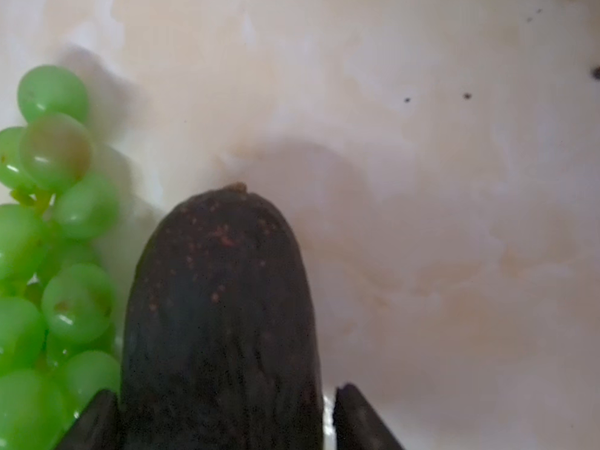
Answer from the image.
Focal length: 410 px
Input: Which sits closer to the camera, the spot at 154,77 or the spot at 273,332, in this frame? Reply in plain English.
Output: Pretty sure it's the spot at 273,332.
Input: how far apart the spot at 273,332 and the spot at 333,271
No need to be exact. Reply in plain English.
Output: Just about 39 mm.
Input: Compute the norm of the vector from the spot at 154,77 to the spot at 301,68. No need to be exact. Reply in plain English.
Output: It comes to 44 mm.
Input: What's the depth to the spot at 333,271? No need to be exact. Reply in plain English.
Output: It's roughly 124 mm from the lens.
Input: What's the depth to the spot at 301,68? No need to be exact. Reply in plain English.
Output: About 114 mm from the camera.
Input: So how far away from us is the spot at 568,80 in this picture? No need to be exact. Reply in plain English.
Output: Looks like 116 mm.
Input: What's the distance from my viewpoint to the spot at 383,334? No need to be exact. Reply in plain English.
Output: The depth is 127 mm.
